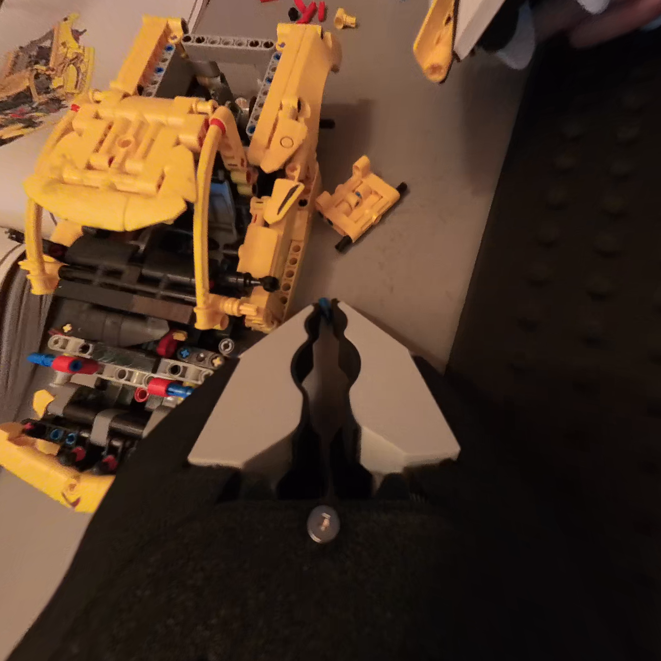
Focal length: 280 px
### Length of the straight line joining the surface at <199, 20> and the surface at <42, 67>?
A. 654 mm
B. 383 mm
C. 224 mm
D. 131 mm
D

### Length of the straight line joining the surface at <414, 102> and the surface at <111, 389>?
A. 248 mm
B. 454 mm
A

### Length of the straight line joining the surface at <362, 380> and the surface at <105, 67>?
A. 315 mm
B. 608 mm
A

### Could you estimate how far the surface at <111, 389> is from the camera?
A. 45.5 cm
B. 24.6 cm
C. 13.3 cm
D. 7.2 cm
C

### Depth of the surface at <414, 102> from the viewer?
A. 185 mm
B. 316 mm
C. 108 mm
A

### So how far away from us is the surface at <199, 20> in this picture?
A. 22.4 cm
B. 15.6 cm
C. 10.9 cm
A

